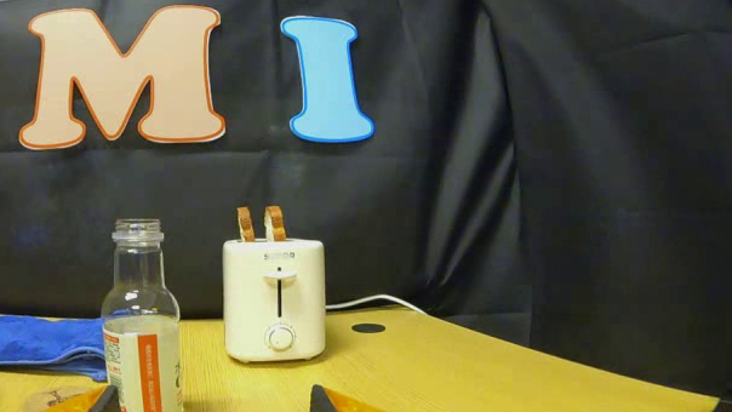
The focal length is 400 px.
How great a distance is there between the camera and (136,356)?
238 mm

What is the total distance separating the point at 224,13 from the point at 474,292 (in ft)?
2.959

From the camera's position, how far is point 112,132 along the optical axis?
570 millimetres

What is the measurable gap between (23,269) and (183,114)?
1.520 ft

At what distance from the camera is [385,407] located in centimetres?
36.8

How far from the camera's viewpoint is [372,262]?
0.805m

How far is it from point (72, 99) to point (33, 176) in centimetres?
18.4

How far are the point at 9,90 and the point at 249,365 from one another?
0.726 m

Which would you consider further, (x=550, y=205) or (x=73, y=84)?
(x=550, y=205)

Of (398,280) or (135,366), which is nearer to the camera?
(135,366)

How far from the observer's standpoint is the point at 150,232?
10.72 inches

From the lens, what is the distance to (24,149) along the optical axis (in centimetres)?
49.7

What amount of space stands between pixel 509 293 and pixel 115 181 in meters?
0.928

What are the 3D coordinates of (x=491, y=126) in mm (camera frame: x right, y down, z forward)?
(322, -215, 911)

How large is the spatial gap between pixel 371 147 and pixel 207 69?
37.1 cm

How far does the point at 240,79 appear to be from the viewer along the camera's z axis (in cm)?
68.6

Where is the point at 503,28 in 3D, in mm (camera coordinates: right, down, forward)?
(422, -528, 919)

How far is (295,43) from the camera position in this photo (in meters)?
0.742

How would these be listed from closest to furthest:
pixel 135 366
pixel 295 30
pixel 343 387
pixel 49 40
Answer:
pixel 135 366 < pixel 343 387 < pixel 49 40 < pixel 295 30

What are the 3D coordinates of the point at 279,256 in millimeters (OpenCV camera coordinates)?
(-110, 74, 485)

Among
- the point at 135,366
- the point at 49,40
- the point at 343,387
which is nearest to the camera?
the point at 135,366

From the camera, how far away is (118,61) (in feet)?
1.884

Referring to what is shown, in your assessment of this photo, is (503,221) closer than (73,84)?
No
